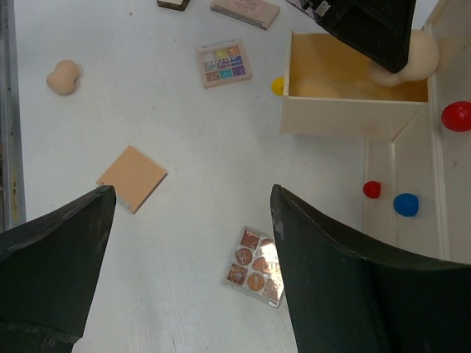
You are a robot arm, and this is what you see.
Operator: Determine how far the end effector tips are from the brown-toned palette at (256, 255). [cm] Leave out the unit.
Robot: 24.8
